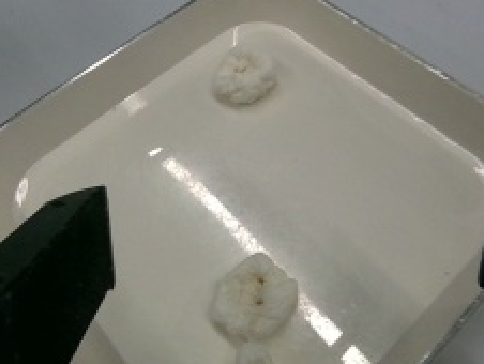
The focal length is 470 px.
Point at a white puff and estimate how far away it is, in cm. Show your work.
Pixel: (255, 298)
Edges: (224, 328), (282, 271)
Apparent size = sqrt((282 - 224)^2 + (328 - 271)^2) = 81 px
True size: about 2.3 cm
Depth = focal length * true size / apparent size = 470 * 2.3 / 81 = 13.3 cm
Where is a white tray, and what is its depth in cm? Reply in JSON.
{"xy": [335, 176], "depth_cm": 16.2}
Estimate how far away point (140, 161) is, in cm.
17.3
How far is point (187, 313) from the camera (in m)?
0.142
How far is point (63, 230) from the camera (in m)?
0.076
